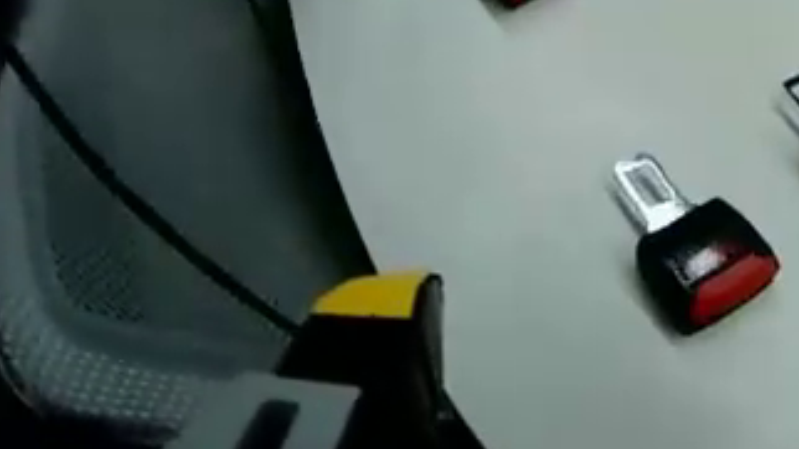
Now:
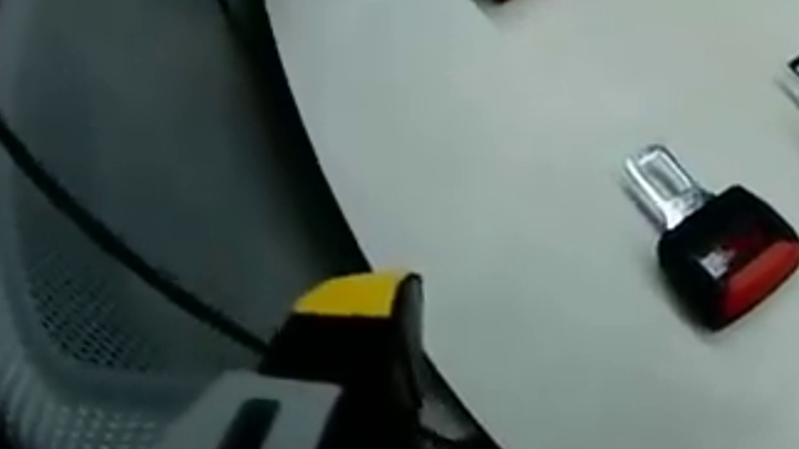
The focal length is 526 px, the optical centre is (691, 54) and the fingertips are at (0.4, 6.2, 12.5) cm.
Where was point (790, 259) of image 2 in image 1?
[763, 272]
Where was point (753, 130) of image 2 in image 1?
[742, 146]
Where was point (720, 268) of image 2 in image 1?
[693, 276]
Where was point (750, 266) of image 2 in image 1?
[722, 276]
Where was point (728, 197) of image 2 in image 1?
[708, 208]
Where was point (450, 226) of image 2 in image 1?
[449, 216]
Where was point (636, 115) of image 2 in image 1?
[631, 128]
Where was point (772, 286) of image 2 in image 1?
[745, 297]
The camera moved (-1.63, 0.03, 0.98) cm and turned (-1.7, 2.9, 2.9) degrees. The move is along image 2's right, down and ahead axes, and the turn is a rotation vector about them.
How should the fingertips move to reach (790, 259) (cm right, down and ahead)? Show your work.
Match in image 1: (763, 272)
Lens distortion: small
With the camera's turn undone = (763, 272) rotated by (1.7, -2.9, -2.9) degrees = (746, 250)
Parallax in x = 746 - 790 = -44 px
Pixels from centre = 746 - 691 = 55 px
Depth = (focal length × move right - pixels from centre × move ahead) / parallax = (526 × (-1.63) - 55 × 0.98) / (-44) = (-857.38 - 53.9) / (-44) = -911.28 / (-44) = 20.7 cm
Right of the camera ≈ 4.1 cm
Down from the camera ≈ 8.6 cm
Offset = (right, down, depth) - fingertips = (4.1, 8.6, 20.7) - (0.4, 6.2, 12.5) = (3.7, 2.4, 8.2) cm
Between the fingers? no
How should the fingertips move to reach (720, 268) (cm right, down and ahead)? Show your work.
Match in image 1: (693, 276)
Lens distortion: small
With the camera's turn undone = (693, 276) rotated by (1.7, -2.9, -2.9) degrees = (677, 258)
Parallax in x = 677 - 720 = -43 px
Pixels from centre = 677 - 691 = -14 px
Depth = (focal length × move right - pixels from centre × move ahead) / parallax = (526 × (-1.63) - (-14) × 0.98) / (-43) = (-857.38 - (-13.72)) / (-43) = -843.66 / (-43) = 19.6 cm
Right of the camera ≈ 1.1 cm
Down from the camera ≈ 8.5 cm
Offset = (right, down, depth) - fingertips = (1.1, 8.5, 19.6) - (0.4, 6.2, 12.5) = (0.7, 2.3, 7.1) cm
Between the fingers? no
